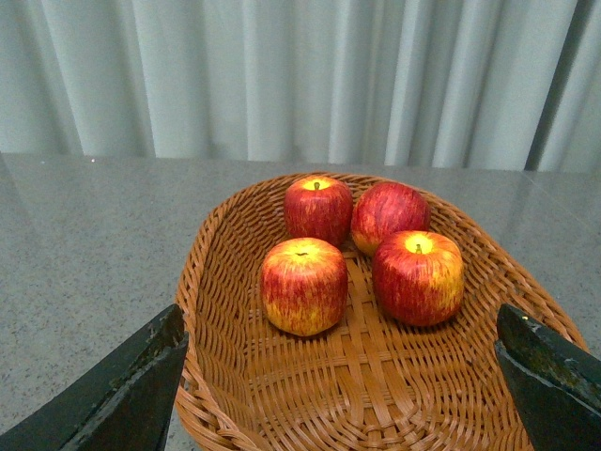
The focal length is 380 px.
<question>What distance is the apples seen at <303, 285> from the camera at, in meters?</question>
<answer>0.250</answer>
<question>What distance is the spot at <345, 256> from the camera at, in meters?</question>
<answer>0.370</answer>
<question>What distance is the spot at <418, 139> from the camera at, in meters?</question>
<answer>0.659</answer>
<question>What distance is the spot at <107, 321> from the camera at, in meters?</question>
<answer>0.308</answer>
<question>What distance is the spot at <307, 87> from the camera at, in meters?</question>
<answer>0.626</answer>
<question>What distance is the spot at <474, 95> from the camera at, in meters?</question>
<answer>0.597</answer>
